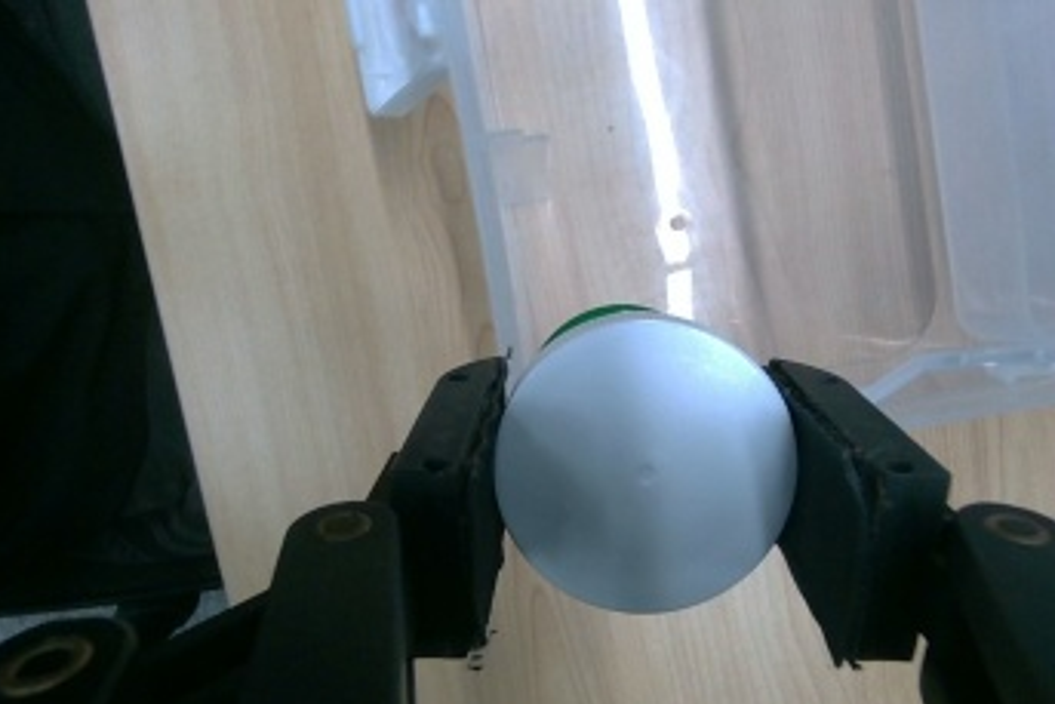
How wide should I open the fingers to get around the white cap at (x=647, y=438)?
Close to 3.8 centimeters.

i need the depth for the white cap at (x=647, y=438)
The camera is 8.4 centimeters from the white cap at (x=647, y=438).

